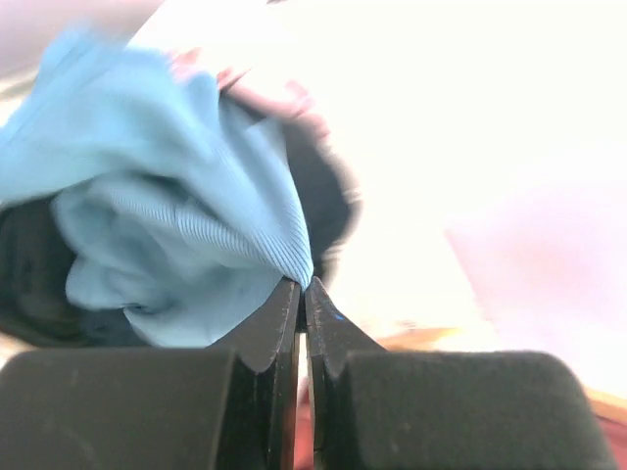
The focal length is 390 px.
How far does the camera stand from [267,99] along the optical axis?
37.2 centimetres

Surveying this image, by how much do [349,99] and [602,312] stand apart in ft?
1.517

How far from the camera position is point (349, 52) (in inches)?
20.68

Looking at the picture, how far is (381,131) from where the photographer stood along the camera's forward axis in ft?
1.869

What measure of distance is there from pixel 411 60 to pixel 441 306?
0.372 m

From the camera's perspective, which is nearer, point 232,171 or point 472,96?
point 232,171

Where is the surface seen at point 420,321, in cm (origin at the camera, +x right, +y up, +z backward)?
(17.7, -12.8, -58.9)

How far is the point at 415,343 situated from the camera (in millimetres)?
577

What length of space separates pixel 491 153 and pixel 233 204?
0.424 meters

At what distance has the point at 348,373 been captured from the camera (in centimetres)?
3.3

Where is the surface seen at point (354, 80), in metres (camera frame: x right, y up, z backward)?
(0.069, 0.226, -0.548)

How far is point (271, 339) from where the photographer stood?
0.085m

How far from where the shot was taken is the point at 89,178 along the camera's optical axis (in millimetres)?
189

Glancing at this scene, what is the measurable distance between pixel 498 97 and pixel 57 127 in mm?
436

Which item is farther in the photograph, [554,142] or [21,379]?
[554,142]

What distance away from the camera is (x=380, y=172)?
0.572 m

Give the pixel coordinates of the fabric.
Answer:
[176,235]

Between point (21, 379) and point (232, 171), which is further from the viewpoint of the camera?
point (232, 171)
